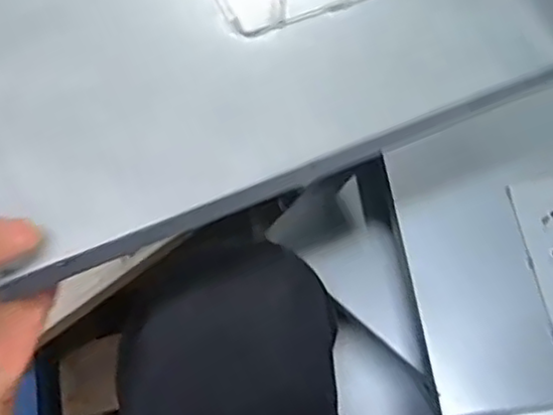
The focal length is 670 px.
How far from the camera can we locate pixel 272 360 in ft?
1.60

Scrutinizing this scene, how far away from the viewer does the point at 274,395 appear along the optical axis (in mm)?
484

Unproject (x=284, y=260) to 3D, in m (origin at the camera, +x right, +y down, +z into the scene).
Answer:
(0.005, 0.035, 0.498)

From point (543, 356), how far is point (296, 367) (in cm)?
18.1

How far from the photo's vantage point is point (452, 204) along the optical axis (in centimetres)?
55.7

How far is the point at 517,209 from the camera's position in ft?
1.78

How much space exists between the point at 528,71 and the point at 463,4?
5.6cm

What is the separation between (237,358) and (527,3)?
0.975 ft

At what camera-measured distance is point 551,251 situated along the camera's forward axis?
534 millimetres

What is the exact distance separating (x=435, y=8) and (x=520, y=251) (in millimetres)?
216

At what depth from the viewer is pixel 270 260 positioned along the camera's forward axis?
495mm

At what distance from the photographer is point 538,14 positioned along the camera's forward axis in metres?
0.39

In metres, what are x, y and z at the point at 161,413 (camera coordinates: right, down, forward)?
(-0.076, 0.131, 0.460)

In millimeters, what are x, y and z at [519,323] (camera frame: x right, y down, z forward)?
(182, 84, 530)

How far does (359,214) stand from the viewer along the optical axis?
0.58 m

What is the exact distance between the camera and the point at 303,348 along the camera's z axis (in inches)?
19.59
